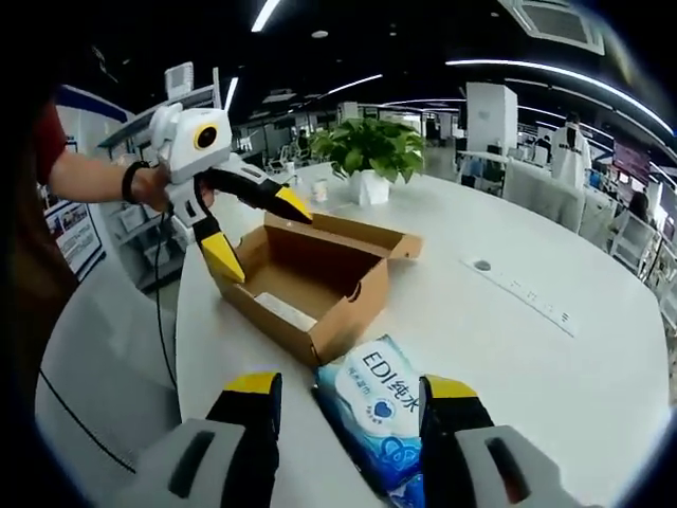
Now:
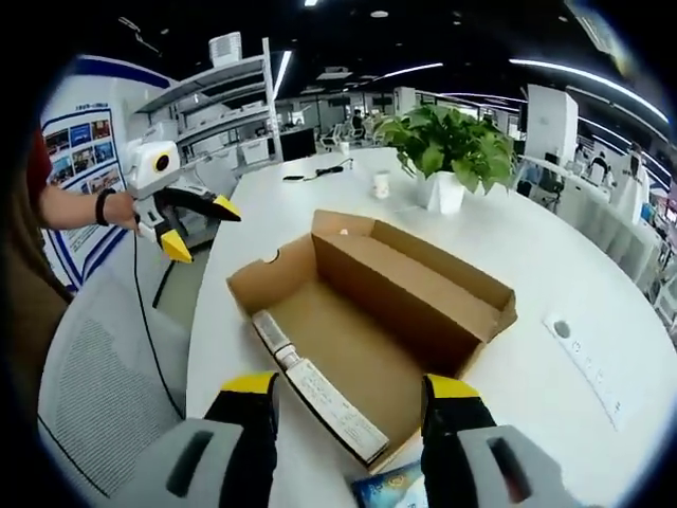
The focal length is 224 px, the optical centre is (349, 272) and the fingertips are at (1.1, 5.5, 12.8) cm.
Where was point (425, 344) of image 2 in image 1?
[349, 278]
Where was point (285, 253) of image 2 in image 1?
[246, 240]
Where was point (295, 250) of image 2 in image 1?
[253, 237]
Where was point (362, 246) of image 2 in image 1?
[301, 229]
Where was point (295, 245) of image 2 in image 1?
[253, 233]
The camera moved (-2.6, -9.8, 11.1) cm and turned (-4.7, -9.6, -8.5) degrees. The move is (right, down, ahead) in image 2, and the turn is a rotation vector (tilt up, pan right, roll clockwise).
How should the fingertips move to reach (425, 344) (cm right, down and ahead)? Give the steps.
In image 1: (349, 278)
Lens distortion: small
Without the rotation = (349, 278) rotated by (4.7, 9.6, 8.5) degrees = (387, 262)
Parallax in y = 262 - 344 = -82 px
Pixels from centre = 262 - 272 = -10 px
Depth = (focal length · move down - pixels from centre · move ahead) / parallax = (224 · (-9.8) - (-10) · 11.1) / (-82) = (-2195.2 - (-111)) / (-82) = -2084.2 / (-82) = 25.4 cm
Right of the camera ≈ 9.4 cm
Down from the camera ≈ 8.8 cm
From the fingertips = (right, down, depth) - fingertips = (9.4, 8.8, 25.4) - (1.1, 5.5, 12.8) = (8.3, 3.3, 12.6) cm
Would the fingertips close on that exact spot? no
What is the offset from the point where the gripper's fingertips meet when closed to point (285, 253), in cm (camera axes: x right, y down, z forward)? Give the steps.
In image 1: (246, 240)
Lens distortion: too large to triangulate
Estimated depth ≈ 32.7 cm
Right of the camera ≈ -9.7 cm
Down from the camera ≈ -2.9 cm
From the fingertips = (right, down, depth) - fingertips = (-9.7, -2.9, 32.7) - (1.1, 5.5, 12.8) = (-10.8, -8.4, 19.9) cm
Would the fingertips close on that exact spot? no
